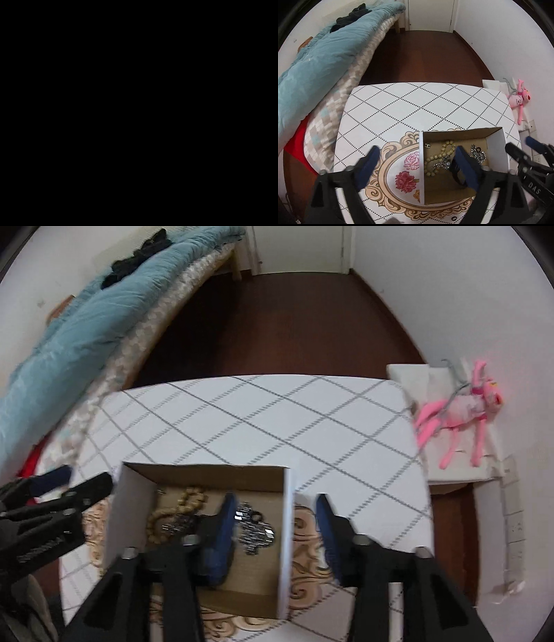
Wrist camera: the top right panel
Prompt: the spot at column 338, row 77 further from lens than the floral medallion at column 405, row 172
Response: Yes.

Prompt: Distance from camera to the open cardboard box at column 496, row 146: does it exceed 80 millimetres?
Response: Yes.

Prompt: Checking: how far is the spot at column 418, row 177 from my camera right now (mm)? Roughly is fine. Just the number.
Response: 194

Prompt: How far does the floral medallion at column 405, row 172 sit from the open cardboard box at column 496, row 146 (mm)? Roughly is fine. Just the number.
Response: 208

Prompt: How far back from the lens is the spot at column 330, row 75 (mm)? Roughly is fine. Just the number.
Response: 232

